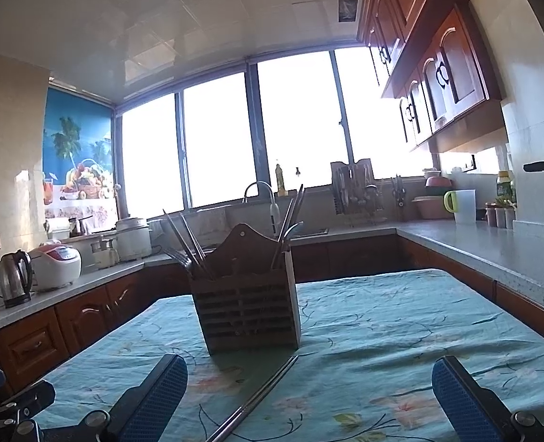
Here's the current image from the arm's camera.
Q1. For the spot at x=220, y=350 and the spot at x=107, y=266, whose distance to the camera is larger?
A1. The spot at x=107, y=266.

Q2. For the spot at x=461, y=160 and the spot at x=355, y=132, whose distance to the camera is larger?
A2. The spot at x=355, y=132.

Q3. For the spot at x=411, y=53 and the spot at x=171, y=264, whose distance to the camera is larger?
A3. The spot at x=171, y=264.

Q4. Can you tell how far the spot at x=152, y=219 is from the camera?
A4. Approximately 2.36 meters.

